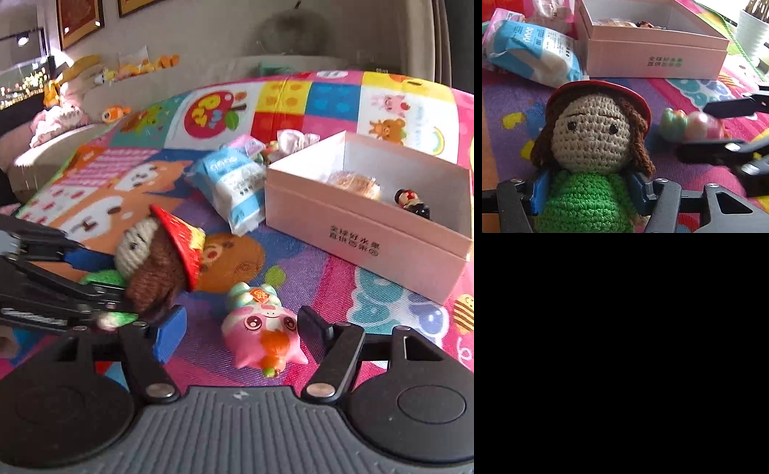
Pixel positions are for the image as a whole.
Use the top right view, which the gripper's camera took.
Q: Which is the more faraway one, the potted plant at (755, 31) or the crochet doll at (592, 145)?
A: the potted plant
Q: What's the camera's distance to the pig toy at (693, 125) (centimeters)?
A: 19.2 cm
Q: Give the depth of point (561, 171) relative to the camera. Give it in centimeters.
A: 13.2 cm
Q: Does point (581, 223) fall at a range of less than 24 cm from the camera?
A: yes
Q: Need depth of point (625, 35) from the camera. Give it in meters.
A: 0.256 m
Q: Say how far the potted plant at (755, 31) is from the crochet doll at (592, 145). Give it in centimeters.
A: 183.3 cm
